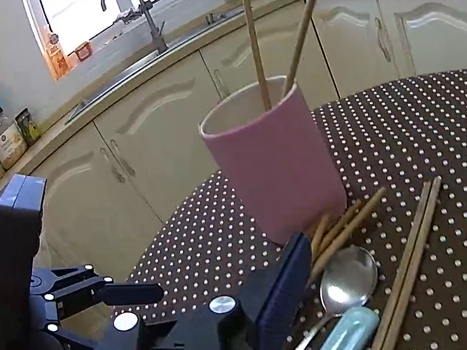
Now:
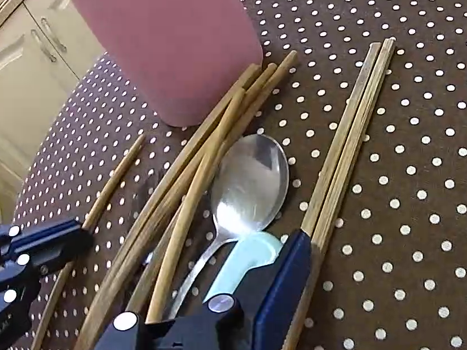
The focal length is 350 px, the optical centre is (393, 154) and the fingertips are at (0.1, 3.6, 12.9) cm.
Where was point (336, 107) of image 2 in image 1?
[405, 228]
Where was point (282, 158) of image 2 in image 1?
[371, 260]
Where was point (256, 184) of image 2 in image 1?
[353, 277]
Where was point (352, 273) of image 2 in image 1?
[423, 329]
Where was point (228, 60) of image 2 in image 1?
[319, 198]
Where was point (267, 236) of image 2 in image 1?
[363, 310]
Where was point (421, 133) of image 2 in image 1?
[463, 239]
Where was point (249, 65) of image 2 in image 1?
[339, 204]
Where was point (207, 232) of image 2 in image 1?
[318, 311]
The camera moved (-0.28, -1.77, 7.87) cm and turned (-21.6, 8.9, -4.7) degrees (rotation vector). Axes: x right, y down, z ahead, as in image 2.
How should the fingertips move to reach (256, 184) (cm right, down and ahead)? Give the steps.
Match in image 1: (353, 277)
Lens distortion: too large to triangulate
Depth by eye ~ 15.4 cm
Right of the camera ~ -6.4 cm
Down from the camera ~ 1.4 cm
From the fingertips = (right, down, depth) - fingertips = (-6.4, 1.4, 15.4) - (0.1, 3.6, 12.9) = (-6.5, -2.2, 2.5) cm
If I closed now, would that point be between the fingertips? no
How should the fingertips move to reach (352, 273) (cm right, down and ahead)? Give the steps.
Match in image 1: (423, 329)
Lens distortion: too large to triangulate
Depth by eye ~ 13.7 cm
Right of the camera ~ -1.7 cm
Down from the camera ~ 4.9 cm
From the fingertips = (right, down, depth) - fingertips = (-1.7, 4.9, 13.7) - (0.1, 3.6, 12.9) = (-1.8, 1.3, 0.8) cm
If I closed now, would that point be between the fingertips? maybe
